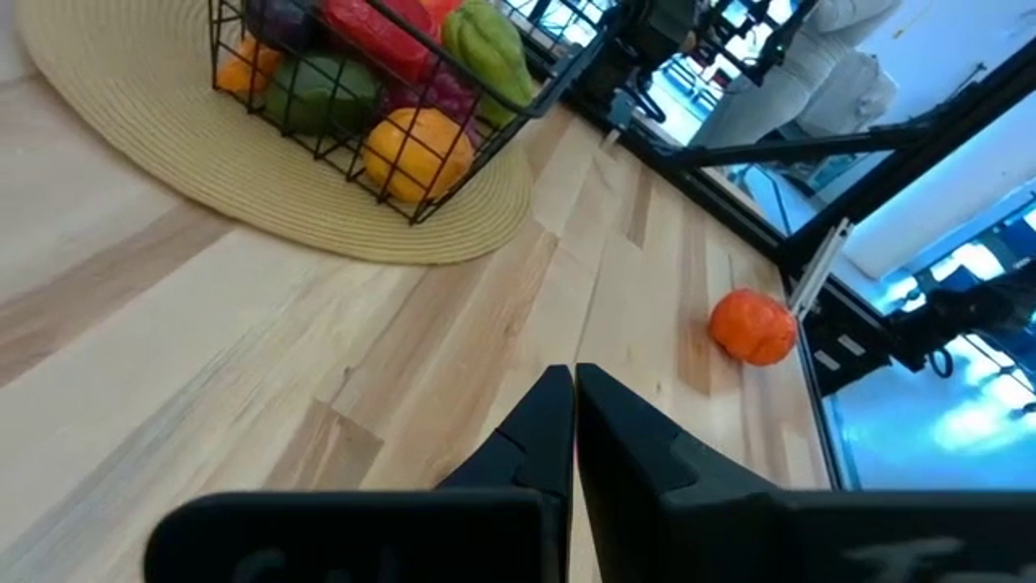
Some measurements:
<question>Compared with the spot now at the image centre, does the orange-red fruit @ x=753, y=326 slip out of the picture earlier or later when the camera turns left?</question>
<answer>earlier</answer>
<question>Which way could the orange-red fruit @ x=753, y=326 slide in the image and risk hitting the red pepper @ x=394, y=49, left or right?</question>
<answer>left</answer>
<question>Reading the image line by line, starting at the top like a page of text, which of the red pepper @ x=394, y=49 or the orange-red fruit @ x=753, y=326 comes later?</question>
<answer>the orange-red fruit</answer>
